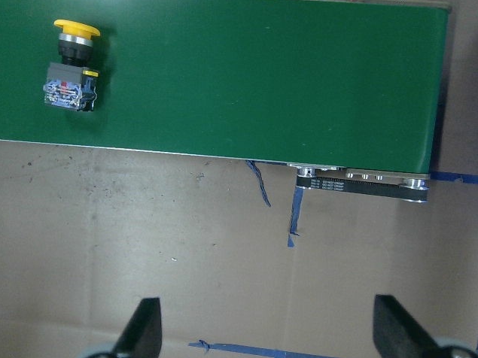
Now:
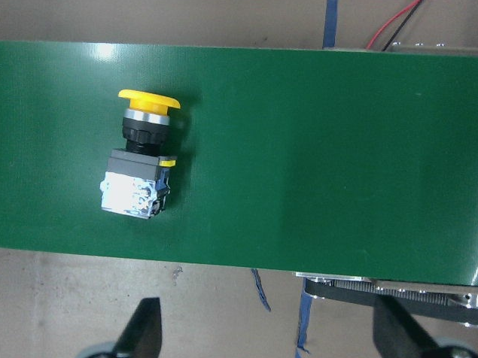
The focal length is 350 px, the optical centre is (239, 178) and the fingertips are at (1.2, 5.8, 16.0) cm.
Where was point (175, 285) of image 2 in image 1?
[198, 187]
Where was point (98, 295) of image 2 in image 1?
[138, 194]
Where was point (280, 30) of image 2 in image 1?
out of view
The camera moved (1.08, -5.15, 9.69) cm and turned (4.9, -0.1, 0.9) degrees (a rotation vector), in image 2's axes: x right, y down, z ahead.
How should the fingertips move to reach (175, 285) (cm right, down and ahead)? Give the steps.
Match in image 1: (198, 187)
Lens distortion: small
With the camera's turn undone = (198, 187) rotated by (-4.9, 0.1, -0.9) degrees = (199, 218)
Parallax in y = 218 − 285 = -67 px
Pixels from centre = 218 − 178 = 40 px
Depth = (focal length × move down − pixels from centre × move ahead) ÷ parallax = (350 × (-5.15) − 40 × 9.69) ÷ (-67) = (-1802.5 − 387.6) ÷ (-67) = -2190.1 ÷ (-67) = 32.7 cm
Right of the camera = (x − centre x) × depth ÷ focal length = (175 − 239) × 32.7 ÷ 350 = -6.0 cm
Down from the camera = (y − centre y) × depth ÷ focal length = (285 − 178) × 32.7 ÷ 350 = 10.0 cm
From the fingertips = (right, down, depth) − fingertips = (-6.0, 10.0, 32.7) − (1.2, 5.8, 16.0) = (-7.2, 4.2, 16.7) cm
Between the fingers? no
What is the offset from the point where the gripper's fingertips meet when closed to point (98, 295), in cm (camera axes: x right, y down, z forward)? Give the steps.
Match in image 1: (138, 194)
Lens distortion: small
With the camera's turn undone = (138, 194) rotated by (-4.9, 0.1, -0.9) degrees = (138, 226)
Parallax in y = 226 − 295 = -69 px
Pixels from centre = 226 − 178 = 48 px
Depth = (focal length × move down − pixels from centre × move ahead) ÷ parallax = (350 × (-5.15) − 48 × 9.69) ÷ (-69) = (-1802.5 − 465.12) ÷ (-69) = -2267.62 ÷ (-69) = 32.9 cm
Right of the camera = (x − centre x) × depth ÷ focal length = (98 − 239) × 32.9 ÷ 350 = -13.3 cm
Down from the camera = (y − centre y) × depth ÷ focal length = (295 − 178) × 32.9 ÷ 350 = 11.0 cm
From the fingertips = (right, down, depth) − fingertips = (-13.3, 11.0, 32.9) − (1.2, 5.8, 16.0) = (-14.5, 5.2, 16.9) cm
Between the fingers? no
